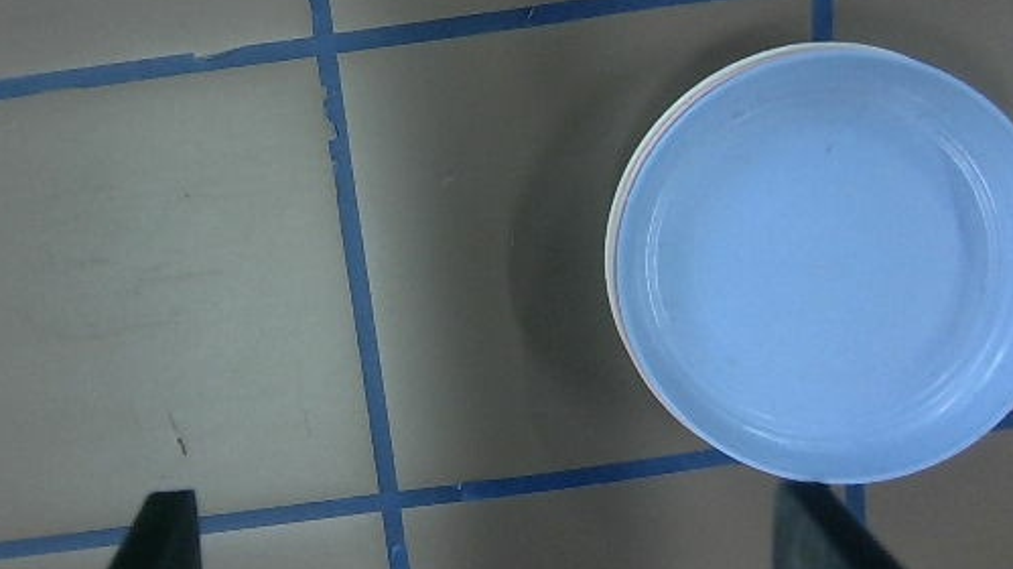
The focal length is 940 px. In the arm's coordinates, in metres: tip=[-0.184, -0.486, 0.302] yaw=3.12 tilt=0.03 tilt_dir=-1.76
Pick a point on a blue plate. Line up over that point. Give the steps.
Blue plate: pixel (829, 250)
Where the gripper would land: (434, 228)
Gap right in the picture ≈ 0.197 m
Gap up in the picture ≈ -0.015 m
Picture right, in the arm's axes = (cos(yaw), sin(yaw)) = (cos(3.12), sin(3.12)) = (-1.000, 0.022)
Picture up, in the arm's axes = (-sin(yaw), cos(yaw)) = (-0.022, -1.000)
Move = gap right × picture right + gap up × picture up = 0.197 × (-1.000, 0.022) + (-0.015) × (-0.022, -1.000) = (-0.197, 0.019) m
Goal = tip + move = (-0.184, -0.486) + (-0.197, 0.019) = (-0.381, -0.467) m
Length of the move = √((-0.197)² + 0.019²) = 0.198 m
Lined up to begin with (within 0.02 m)? 0.198 ≥ 0.02, so no
